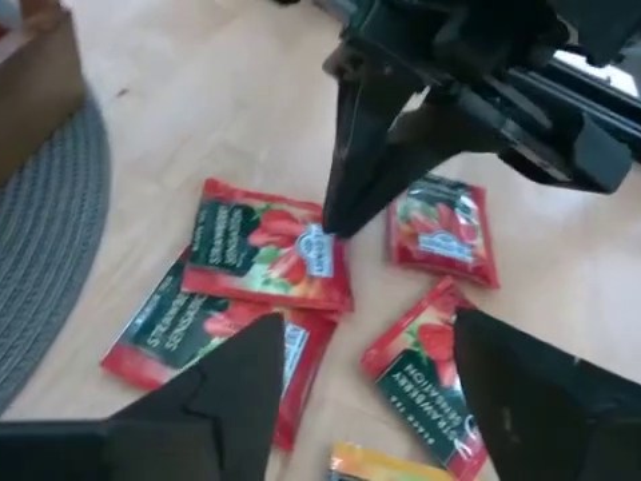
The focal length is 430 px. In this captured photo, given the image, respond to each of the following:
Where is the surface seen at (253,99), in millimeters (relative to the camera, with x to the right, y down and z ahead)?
(-42, -87, 268)

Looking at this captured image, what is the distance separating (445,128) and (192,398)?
13.8 cm

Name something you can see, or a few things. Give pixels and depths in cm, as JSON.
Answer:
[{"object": "red tea packets", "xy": [269, 250], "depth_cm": 20.1}]

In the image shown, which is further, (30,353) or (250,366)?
(30,353)

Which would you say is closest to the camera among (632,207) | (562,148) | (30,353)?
(30,353)

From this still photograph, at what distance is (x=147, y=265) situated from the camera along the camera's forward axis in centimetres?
18.6

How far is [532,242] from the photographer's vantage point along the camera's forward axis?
0.267 meters

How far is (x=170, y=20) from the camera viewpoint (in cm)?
29.0

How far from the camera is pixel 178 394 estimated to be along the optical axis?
65mm

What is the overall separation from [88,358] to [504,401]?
14.4cm

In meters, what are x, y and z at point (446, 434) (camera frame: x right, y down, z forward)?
(0.052, 0.081, 0.177)

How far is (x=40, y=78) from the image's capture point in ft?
0.604

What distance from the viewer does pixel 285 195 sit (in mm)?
230

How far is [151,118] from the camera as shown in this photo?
23.5cm

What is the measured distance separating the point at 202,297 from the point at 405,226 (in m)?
0.115

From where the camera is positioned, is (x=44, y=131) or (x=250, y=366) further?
(x=44, y=131)

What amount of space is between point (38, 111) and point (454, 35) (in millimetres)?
176

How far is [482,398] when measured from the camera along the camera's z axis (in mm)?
89
